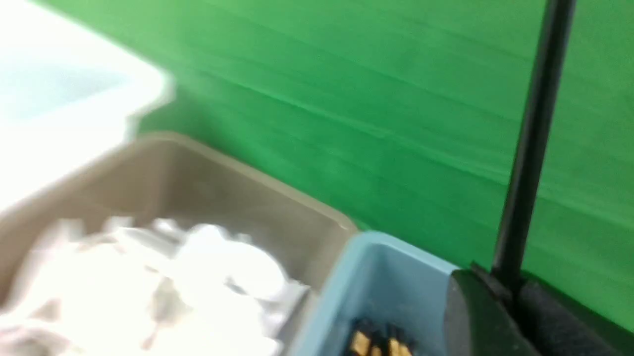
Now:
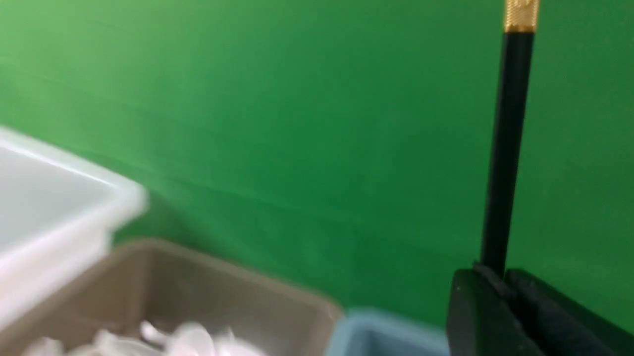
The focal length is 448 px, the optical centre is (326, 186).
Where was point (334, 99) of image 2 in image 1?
out of view
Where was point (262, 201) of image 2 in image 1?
[291, 106]
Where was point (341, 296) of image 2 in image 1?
[361, 213]
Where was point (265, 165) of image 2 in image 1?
[299, 67]
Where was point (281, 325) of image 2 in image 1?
[297, 234]
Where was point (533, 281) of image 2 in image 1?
on the gripper
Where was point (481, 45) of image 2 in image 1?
out of view
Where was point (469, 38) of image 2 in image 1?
out of view
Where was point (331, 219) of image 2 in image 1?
[361, 132]
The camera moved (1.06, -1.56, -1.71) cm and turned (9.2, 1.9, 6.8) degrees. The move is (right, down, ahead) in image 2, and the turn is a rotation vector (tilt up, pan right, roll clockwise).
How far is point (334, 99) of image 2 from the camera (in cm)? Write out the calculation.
Match in image 1: out of view, so can't triangulate
Depth by eye: about 34.6 cm
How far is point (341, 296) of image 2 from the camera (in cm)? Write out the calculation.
Match in image 1: (361, 213)
Lens distortion: small
With the camera's turn undone = (361, 213) rotated by (-9.2, -1.9, -6.8) degrees = (354, 283)
Parallax in x = 354 - 341 = 13 px
Pixels from centre = 354 - 326 = 28 px
Depth = (focal length * move right - pixels from centre * move ahead) / parallax = (448 * 1.06 - 28 * (-1.71)) / 13 = (474.88 - (-47.88)) / 13 = 522.76 / 13 = 40.2 cm
